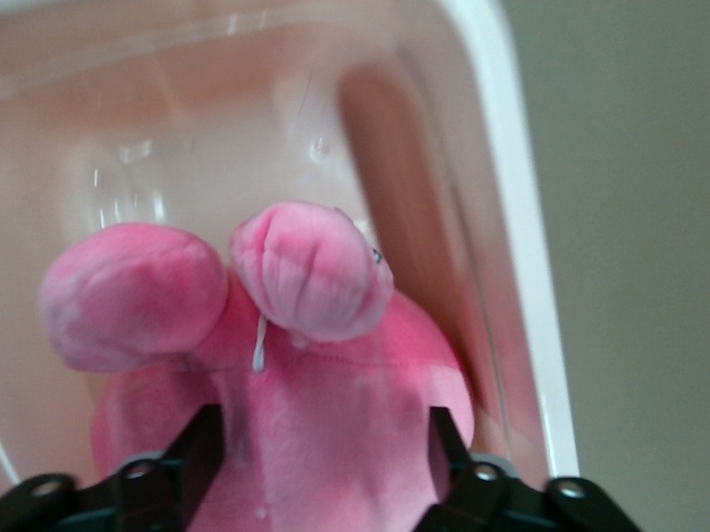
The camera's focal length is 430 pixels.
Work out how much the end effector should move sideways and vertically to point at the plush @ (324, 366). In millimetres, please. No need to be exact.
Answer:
To face the plush @ (324, 366) head-on, the hand should translate 2 millimetres to the left and 20 millimetres up.
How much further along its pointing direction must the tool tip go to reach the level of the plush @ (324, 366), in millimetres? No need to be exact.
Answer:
The plush @ (324, 366) lies ahead of the gripper tips, along the gripper axis, by 8 millimetres.
